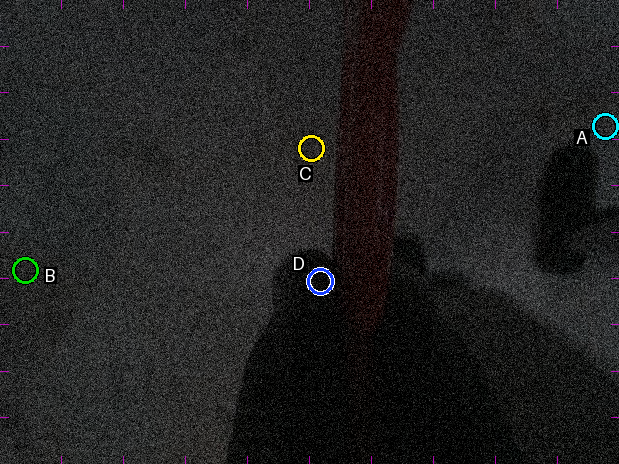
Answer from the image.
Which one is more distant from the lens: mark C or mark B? Mark B
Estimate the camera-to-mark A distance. About 577 millimeters
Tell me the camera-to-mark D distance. About 73 millimeters
